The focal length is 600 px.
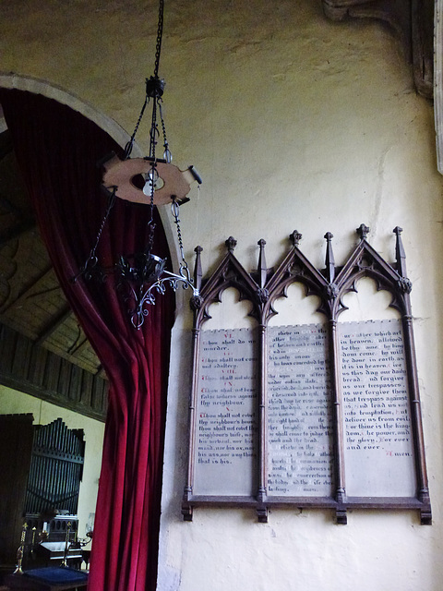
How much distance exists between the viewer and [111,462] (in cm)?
325

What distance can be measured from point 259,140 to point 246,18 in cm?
96

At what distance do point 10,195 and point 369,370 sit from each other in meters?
4.46

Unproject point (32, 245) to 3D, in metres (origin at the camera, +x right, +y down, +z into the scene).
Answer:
(-2.08, -0.55, 6.60)

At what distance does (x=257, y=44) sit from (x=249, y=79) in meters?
0.28

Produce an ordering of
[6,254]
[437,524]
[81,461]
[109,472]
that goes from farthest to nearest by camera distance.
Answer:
[81,461] → [6,254] → [109,472] → [437,524]

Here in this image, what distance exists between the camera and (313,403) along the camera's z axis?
119 inches

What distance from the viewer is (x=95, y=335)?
3482 mm

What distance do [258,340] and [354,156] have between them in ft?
3.95

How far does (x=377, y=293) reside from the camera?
3141 mm

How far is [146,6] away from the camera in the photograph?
4160 millimetres

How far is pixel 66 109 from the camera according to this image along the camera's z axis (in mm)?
4133

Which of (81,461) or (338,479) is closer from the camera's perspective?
(338,479)

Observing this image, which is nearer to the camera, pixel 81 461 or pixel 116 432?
pixel 116 432

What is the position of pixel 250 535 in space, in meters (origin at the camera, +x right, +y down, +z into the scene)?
(0.14, 1.16, 2.89)

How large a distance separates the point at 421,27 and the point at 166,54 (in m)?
1.61

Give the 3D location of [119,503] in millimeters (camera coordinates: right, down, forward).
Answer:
(-528, 1078, 3104)

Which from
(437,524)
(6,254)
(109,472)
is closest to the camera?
(437,524)

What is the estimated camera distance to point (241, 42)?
3.90 m

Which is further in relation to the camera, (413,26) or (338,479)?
(413,26)

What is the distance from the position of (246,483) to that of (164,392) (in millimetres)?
741

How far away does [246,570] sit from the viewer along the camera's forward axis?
2844mm

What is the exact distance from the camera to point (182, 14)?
160 inches
